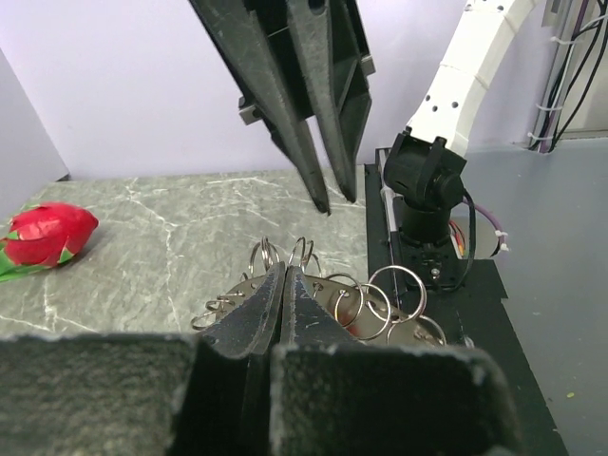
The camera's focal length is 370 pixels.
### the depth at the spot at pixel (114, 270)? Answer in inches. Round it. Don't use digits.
twenty-two inches

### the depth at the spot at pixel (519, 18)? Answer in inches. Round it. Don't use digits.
fifteen inches

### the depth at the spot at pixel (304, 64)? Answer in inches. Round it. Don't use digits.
six inches

